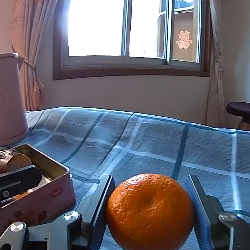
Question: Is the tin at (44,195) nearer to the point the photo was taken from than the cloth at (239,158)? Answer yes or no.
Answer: yes

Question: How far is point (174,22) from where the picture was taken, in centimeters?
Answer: ~166.9 cm

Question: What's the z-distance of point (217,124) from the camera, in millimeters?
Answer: ~2205 mm

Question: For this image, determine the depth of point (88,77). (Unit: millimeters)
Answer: ~1294 mm

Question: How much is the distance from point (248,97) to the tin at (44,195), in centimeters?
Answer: ~251.1 cm

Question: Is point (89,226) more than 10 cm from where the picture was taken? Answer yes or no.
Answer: no

